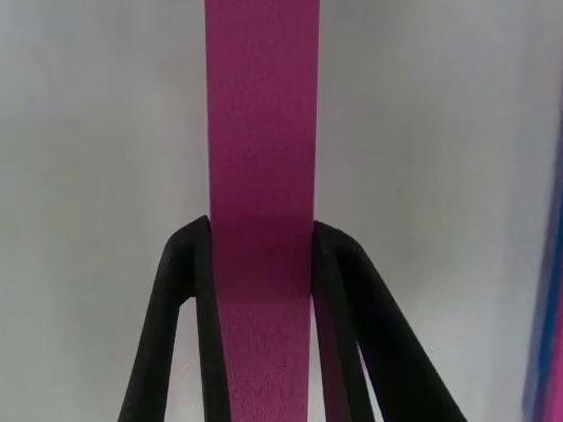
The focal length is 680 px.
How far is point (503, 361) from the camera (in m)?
0.168
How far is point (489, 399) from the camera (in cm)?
17.1
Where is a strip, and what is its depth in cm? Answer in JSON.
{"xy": [260, 58], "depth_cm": 10.7}
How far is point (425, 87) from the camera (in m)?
0.149
